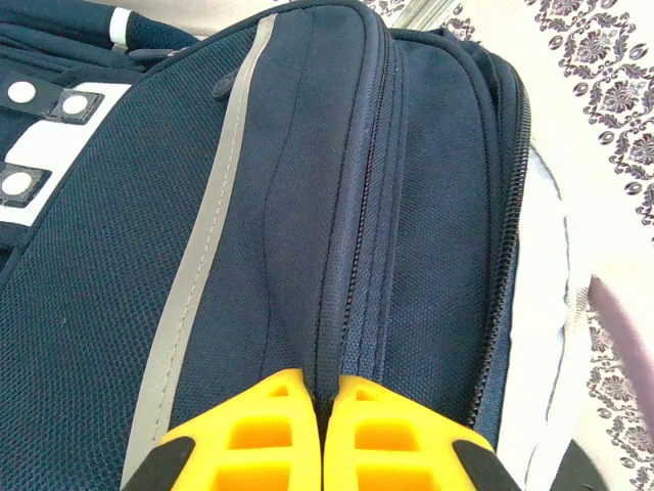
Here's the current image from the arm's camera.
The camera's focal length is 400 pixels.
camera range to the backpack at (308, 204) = 0.11 m.
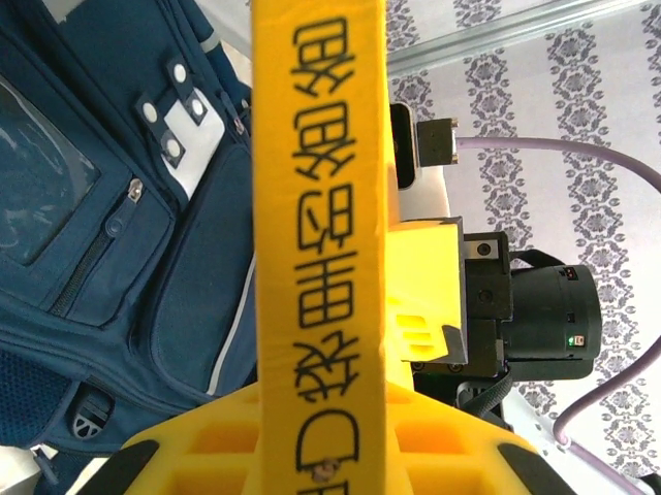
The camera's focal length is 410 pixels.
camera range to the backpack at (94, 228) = 0.26 m.
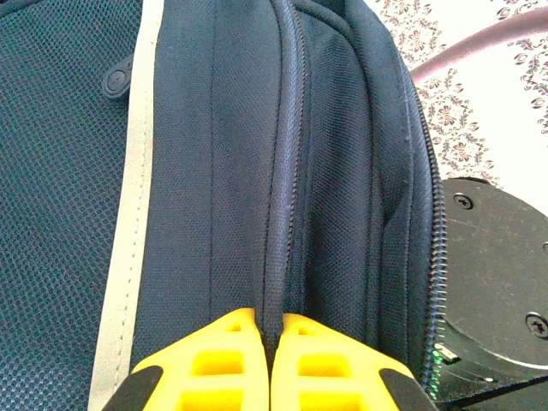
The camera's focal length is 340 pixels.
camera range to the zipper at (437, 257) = 0.09 m.
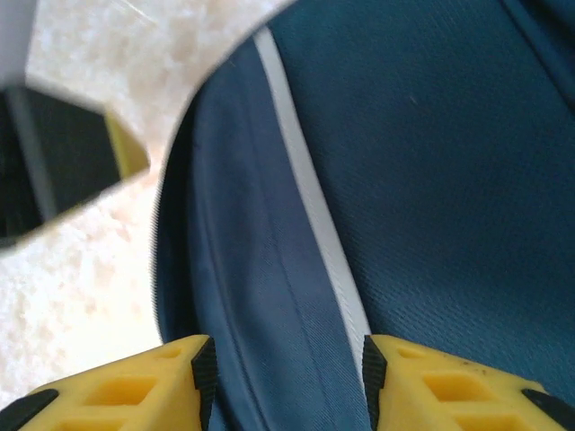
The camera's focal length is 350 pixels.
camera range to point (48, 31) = 0.53 m.
